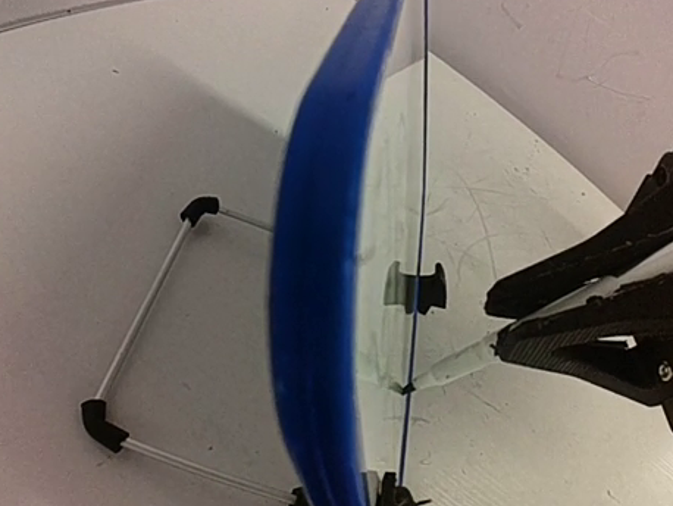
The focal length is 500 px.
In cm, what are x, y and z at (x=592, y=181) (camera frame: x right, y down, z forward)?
(38.5, -10.8, 68.1)

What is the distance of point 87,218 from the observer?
26.7cm

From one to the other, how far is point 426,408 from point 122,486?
0.175 meters

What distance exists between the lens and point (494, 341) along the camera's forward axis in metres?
0.150

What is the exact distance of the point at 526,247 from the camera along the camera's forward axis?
0.451 metres

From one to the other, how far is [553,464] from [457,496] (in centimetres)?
8.8

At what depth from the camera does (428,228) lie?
1.313 ft

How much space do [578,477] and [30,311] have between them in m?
0.350

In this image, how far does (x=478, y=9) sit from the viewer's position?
656 mm

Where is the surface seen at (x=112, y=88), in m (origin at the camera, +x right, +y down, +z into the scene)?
(-0.175, -0.126, 0.349)

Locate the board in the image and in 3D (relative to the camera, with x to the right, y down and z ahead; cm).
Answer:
(328, 246), at (-0.1, 0.0, 3.7)

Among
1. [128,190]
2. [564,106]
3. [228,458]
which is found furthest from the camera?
[564,106]

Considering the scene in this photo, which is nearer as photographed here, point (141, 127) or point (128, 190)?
point (128, 190)

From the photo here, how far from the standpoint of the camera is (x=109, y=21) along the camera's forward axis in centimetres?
40.7

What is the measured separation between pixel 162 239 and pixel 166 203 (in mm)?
29

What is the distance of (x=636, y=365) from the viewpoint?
15.1 cm

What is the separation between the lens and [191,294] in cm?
26.7

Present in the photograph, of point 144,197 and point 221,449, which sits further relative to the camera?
point 144,197
